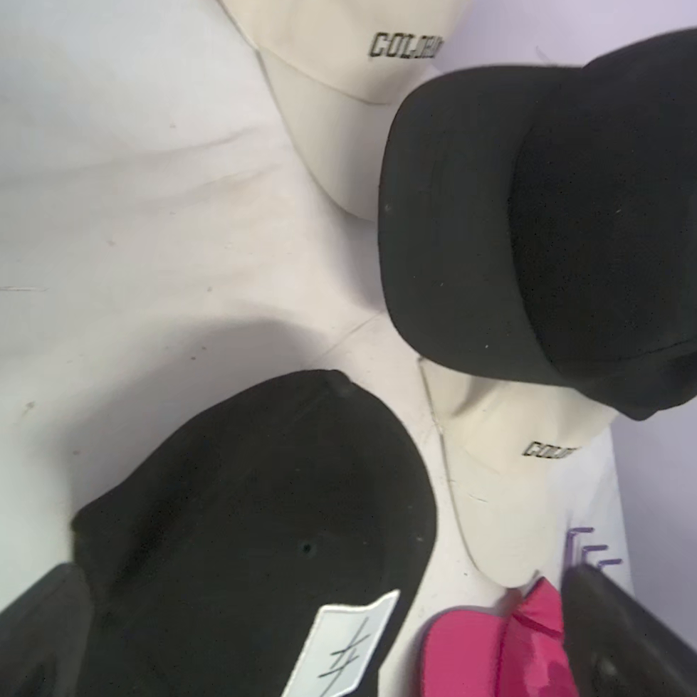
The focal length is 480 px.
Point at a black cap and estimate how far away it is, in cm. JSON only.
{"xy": [565, 179], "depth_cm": 23.9}
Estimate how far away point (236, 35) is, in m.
0.281
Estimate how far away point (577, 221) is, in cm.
23.5
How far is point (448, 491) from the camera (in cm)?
36.0
